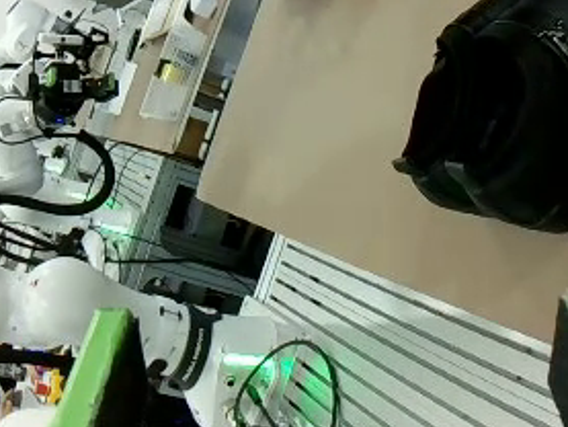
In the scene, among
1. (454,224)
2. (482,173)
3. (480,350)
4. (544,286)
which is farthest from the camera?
(480,350)

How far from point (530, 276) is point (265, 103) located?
655 mm

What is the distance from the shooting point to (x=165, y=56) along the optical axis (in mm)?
2495

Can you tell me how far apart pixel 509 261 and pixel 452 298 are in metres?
0.07

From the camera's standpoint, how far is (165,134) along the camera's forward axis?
2.23 metres

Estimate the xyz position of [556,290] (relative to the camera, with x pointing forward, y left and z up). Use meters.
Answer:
(0.500, -0.191, -0.057)

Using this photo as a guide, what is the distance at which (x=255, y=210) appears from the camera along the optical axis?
3.341 ft

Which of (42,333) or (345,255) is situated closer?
(345,255)

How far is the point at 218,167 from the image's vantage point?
47.91 inches

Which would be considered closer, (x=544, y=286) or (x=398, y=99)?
(x=544, y=286)

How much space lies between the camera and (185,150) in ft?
7.05

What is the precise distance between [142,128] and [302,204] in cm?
164.5

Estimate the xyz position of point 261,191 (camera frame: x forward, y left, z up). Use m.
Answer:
(1.020, 0.031, 0.029)

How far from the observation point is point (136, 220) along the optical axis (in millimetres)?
2142

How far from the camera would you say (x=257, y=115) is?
1119 millimetres

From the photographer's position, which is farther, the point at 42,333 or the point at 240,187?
the point at 240,187

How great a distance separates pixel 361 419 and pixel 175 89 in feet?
5.31

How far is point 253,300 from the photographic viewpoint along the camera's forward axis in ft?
4.12

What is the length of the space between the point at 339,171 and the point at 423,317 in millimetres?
197

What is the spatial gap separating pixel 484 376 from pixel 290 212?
0.32 m

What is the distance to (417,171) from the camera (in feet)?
1.75

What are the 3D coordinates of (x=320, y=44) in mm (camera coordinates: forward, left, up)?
(990, -50, 229)

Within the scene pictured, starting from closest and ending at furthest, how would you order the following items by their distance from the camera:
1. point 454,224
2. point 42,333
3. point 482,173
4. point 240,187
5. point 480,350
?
point 482,173, point 454,224, point 480,350, point 42,333, point 240,187
